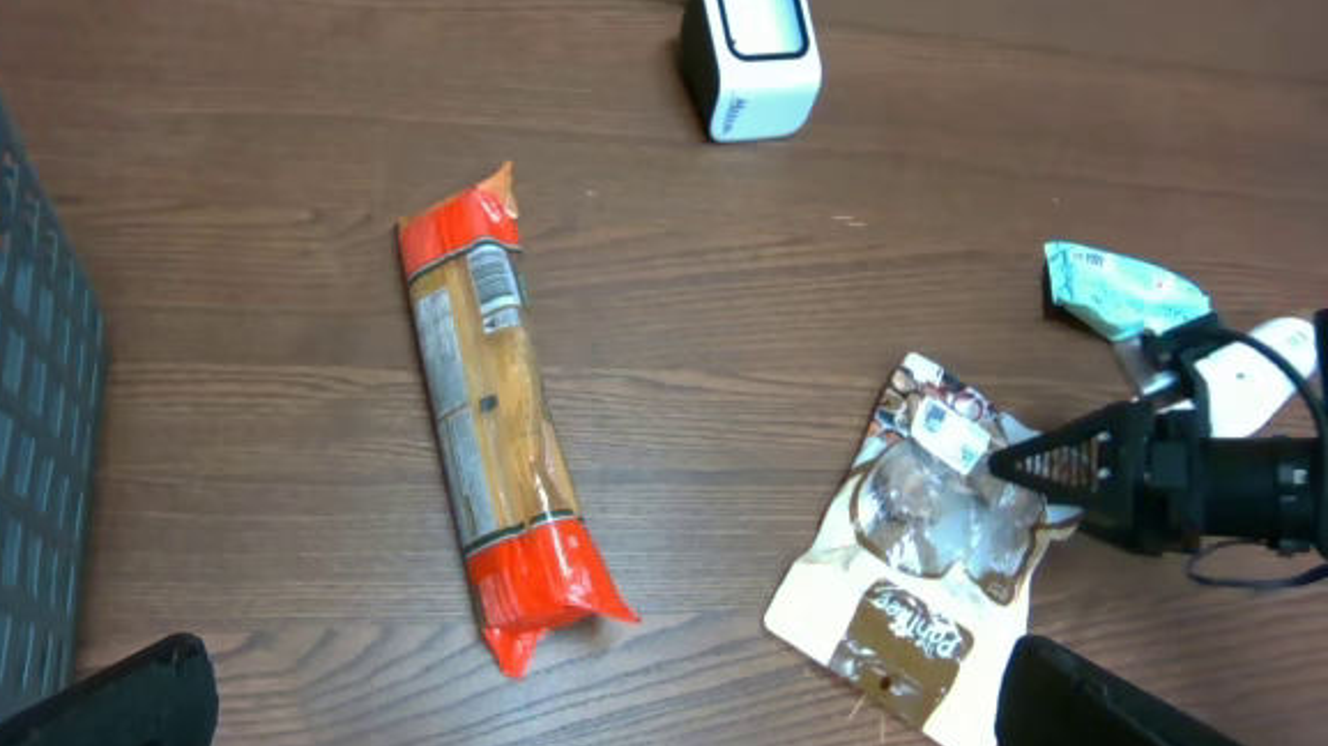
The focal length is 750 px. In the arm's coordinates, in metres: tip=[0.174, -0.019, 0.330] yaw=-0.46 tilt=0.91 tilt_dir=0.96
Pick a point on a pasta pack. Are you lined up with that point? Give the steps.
Pasta pack: at (493, 410)
Going straight down, the gripper lands at: (464, 738)
Offset right in the picture ≈ 0.001 m
Offset up in the picture ≈ 0.172 m
Picture right, in the arm's axes = (cos(yaw), sin(yaw)) = (cos(-0.46), sin(-0.46)) = (0.896, -0.444)
Picture up, in the arm's axes = (-sin(yaw), cos(yaw)) = (0.444, 0.896)
Move = offset right × picture right + offset up × picture up = 0.001 × (0.896, -0.444) + 0.172 × (0.444, 0.896) = (0.077, 0.154) m
Goal = tip + move = (0.174, -0.019) + (0.077, 0.154) = (0.251, 0.135) m
Distance to move = √(0.077² + 0.154²) = 0.172 m
Lined up (within 0.02 m)? 0.172 ≥ 0.02, so no
